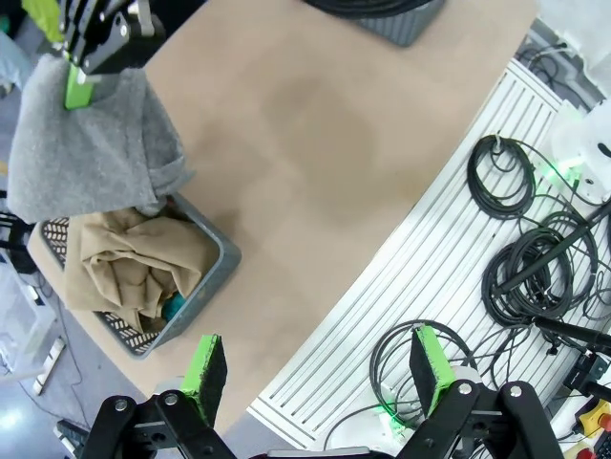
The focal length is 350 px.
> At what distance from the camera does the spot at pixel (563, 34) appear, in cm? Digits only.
125.9
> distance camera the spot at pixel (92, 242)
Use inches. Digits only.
15.5
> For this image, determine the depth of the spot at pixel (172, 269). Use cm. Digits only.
41.9
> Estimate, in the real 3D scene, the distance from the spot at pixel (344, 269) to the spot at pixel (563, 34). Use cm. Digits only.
187.0
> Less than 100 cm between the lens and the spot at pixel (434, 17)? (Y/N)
Y
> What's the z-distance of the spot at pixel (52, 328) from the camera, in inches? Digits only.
59.6
